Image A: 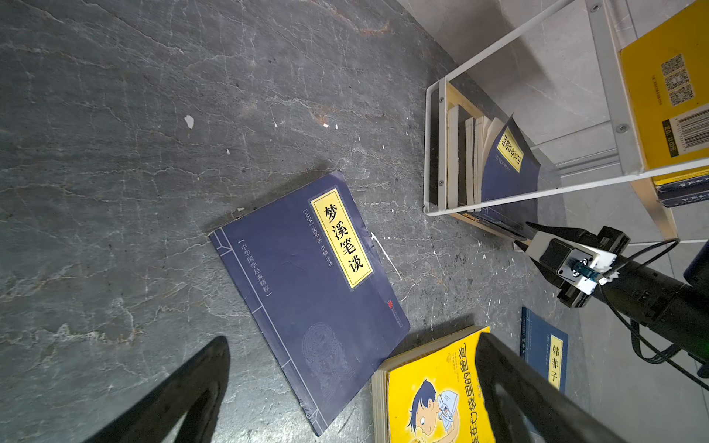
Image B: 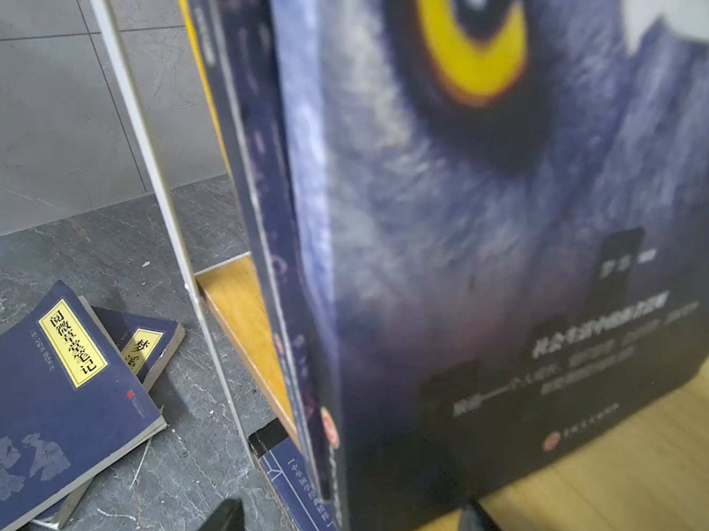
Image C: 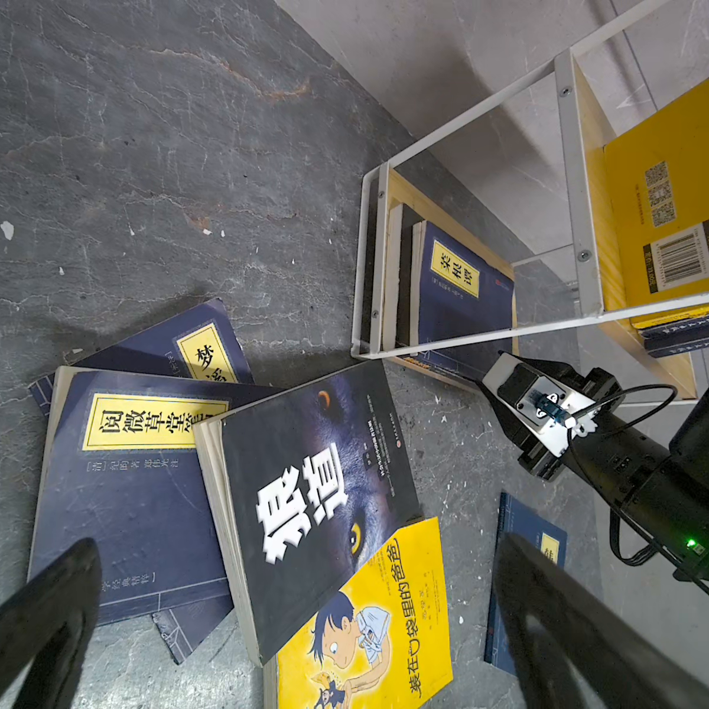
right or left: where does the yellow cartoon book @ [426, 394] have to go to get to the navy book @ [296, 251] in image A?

left

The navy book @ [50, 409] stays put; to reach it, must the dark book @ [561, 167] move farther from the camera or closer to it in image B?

farther

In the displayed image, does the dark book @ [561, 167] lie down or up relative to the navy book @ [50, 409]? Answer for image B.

up

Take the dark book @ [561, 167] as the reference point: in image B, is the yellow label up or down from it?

down

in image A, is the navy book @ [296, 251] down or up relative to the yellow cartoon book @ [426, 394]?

up

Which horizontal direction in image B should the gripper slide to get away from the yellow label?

right

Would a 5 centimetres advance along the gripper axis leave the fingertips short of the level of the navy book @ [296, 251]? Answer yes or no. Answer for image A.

Yes

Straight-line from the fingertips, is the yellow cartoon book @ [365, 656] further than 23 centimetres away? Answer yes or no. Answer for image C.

Yes

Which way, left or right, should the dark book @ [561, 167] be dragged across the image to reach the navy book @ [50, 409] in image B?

left

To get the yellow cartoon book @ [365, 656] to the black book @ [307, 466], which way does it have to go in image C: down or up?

up

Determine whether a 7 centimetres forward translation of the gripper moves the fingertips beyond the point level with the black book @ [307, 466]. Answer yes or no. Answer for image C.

No

